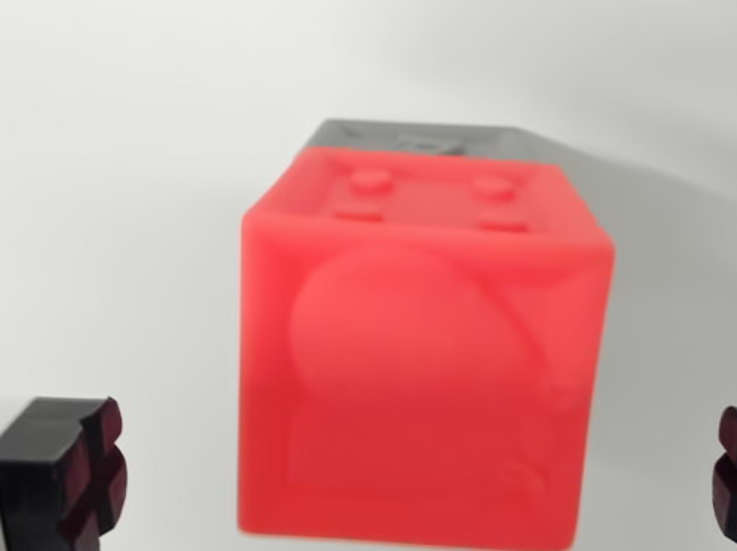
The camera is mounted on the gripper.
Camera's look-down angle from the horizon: 69 degrees
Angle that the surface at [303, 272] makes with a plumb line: 85 degrees
